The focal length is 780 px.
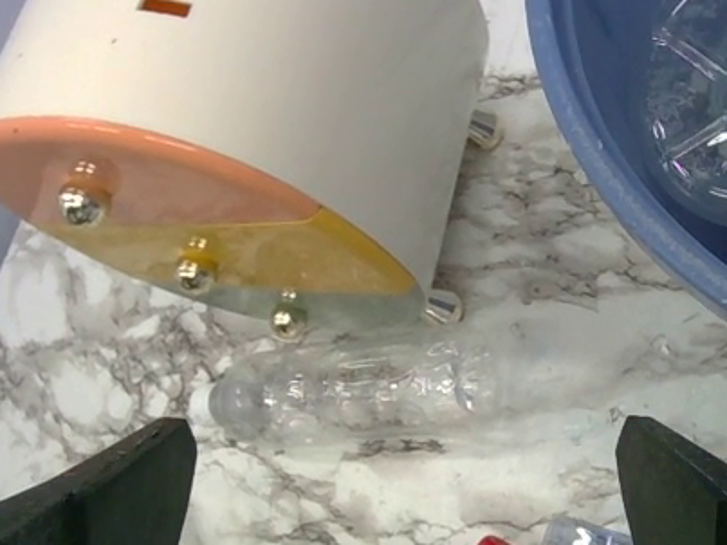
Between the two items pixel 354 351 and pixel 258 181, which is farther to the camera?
pixel 354 351

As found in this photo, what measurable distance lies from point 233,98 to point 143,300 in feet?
1.253

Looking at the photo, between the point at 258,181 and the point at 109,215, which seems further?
the point at 109,215

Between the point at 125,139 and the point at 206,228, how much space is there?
0.074 meters

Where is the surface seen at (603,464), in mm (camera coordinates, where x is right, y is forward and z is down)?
(127, 399, 102)

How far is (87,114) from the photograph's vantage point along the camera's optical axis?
1.055 feet

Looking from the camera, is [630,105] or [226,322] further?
[226,322]

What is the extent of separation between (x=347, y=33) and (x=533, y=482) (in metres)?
0.249

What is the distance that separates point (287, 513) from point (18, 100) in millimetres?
291

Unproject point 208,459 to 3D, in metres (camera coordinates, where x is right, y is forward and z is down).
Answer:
(-0.109, 0.559, 0.133)

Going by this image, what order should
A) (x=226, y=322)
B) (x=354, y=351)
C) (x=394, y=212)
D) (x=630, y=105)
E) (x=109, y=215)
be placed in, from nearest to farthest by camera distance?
(x=630, y=105) → (x=394, y=212) → (x=109, y=215) → (x=354, y=351) → (x=226, y=322)

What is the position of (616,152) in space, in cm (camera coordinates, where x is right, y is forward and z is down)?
(5.2, 15.9, -2.5)

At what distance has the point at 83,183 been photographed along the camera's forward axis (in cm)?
36.8

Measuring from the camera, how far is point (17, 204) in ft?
1.411

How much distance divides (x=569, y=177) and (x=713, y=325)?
0.134m

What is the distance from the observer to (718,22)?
0.173 metres

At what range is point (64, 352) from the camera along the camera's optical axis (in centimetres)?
70.3

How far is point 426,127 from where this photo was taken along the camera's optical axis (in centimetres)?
40.0

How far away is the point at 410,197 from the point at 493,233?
12.4 centimetres

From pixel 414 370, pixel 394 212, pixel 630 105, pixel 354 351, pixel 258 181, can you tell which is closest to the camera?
pixel 630 105

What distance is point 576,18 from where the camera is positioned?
0.174 meters

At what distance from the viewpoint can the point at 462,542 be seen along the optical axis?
0.426 metres

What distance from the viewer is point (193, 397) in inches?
23.24
